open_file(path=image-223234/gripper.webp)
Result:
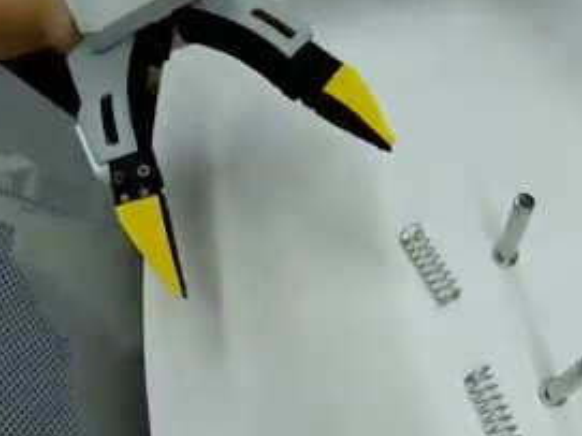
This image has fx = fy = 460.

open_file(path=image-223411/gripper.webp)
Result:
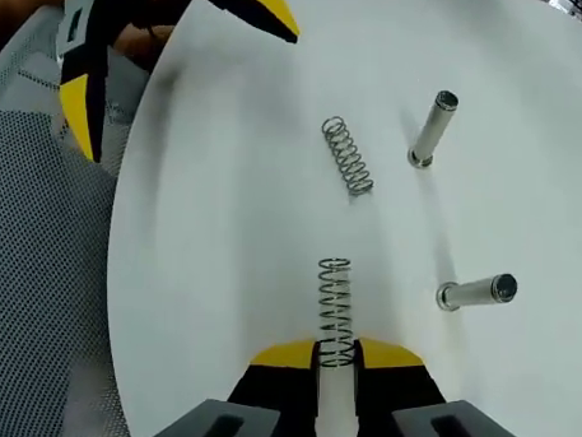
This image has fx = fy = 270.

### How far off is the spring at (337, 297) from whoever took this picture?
0.139m

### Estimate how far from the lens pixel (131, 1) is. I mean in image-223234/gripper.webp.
0.177m

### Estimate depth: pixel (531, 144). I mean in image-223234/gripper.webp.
0.302m

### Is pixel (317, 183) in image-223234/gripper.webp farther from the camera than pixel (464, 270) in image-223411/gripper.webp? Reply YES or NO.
YES

